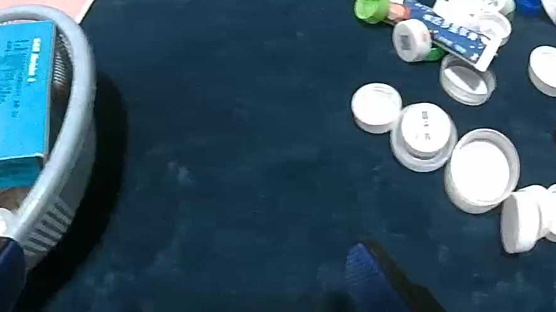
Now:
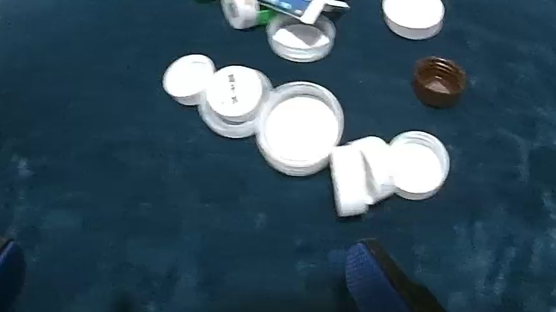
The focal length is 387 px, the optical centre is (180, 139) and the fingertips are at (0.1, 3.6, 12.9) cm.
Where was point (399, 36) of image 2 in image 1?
[539, 91]
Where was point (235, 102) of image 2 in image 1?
[428, 139]
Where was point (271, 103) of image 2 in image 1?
[457, 144]
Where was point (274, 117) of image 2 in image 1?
[457, 157]
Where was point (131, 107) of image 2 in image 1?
[309, 126]
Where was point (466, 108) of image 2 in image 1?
out of view
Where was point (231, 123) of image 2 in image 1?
[420, 158]
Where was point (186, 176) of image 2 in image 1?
[375, 204]
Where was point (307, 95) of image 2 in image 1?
[487, 140]
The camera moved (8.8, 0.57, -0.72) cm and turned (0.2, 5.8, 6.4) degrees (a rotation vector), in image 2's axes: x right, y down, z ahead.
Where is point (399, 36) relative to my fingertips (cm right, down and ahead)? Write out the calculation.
In image 1: (539, 91)
Lens distortion: too large to triangulate
Estimated depth ≈ 21.0 cm
Right of the camera ≈ 13.8 cm
Down from the camera ≈ -6.5 cm
From the fingertips = (right, down, depth) − fingertips = (13.8, -6.5, 21.0) − (0.1, 3.6, 12.9) = (13.7, -10.1, 8.1) cm
Between the fingers? no
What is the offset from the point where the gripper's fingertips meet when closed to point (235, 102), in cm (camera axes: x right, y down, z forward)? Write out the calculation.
In image 1: (428, 139)
Lens distortion: too large to triangulate
Estimated depth ≈ 20.3 cm
Right of the camera = (x − centre x) × depth ÷ focal length = (235 − 180) × 20.3 ÷ 387 = 2.9 cm
Down from the camera = (y − centre y) × depth ÷ focal length = (102 − 139) × 20.3 ÷ 387 = -1.9 cm
From the fingertips = (right, down, depth) − fingertips = (2.9, -1.9, 20.3) − (0.1, 3.6, 12.9) = (2.8, -5.5, 7.4) cm
Between the fingers? no
